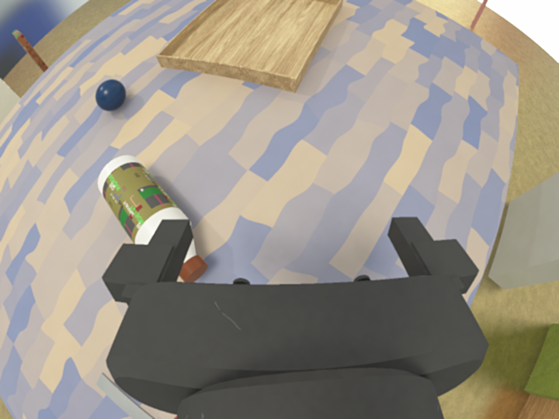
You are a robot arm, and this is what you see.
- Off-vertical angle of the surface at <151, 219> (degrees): 79
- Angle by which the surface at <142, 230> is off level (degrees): 17
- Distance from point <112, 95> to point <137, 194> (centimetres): 22
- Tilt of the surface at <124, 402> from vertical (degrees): 89
